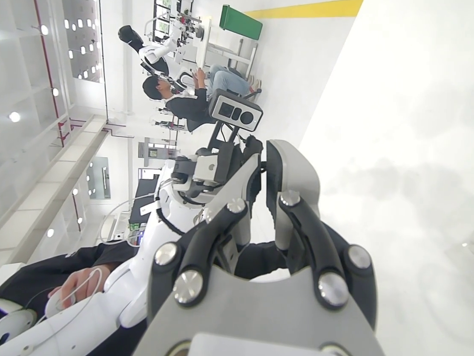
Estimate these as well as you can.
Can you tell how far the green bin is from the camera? 215 centimetres.
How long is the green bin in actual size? 49 centimetres.
